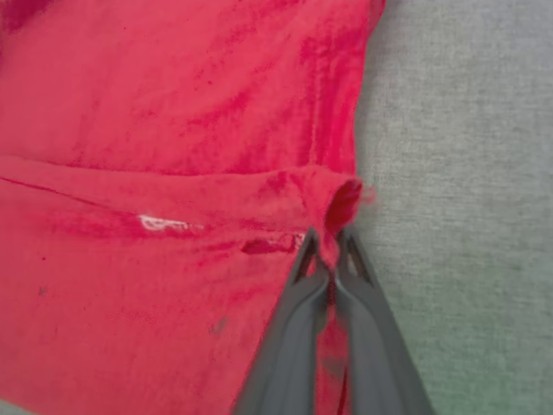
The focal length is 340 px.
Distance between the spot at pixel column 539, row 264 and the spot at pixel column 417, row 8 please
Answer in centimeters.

11.4 cm.

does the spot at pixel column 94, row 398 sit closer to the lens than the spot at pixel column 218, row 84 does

Yes.

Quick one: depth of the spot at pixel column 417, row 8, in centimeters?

13.5 cm.

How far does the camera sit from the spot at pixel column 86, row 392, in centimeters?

12.1 cm.

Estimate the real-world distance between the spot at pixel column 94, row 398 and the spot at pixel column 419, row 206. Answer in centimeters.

12.9 cm.

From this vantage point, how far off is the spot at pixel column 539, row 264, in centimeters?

9.1 cm.

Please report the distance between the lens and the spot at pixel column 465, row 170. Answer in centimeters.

10.6 cm.

